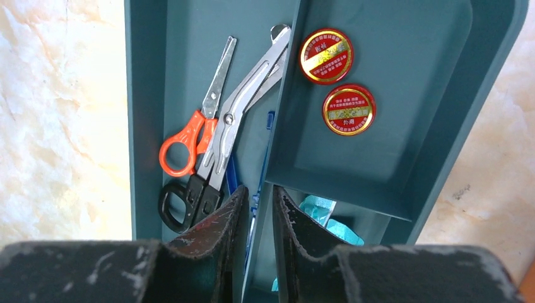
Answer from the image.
I'm curious how wide the lid @ [348, 103] is.
Answer: 25 millimetres.
Looking at this photo, what's the depth of the lid @ [348, 103]?
Answer: 133 millimetres.
Distance of the teal compartment tray @ [431, 44] from the lens?
Answer: 123 millimetres.
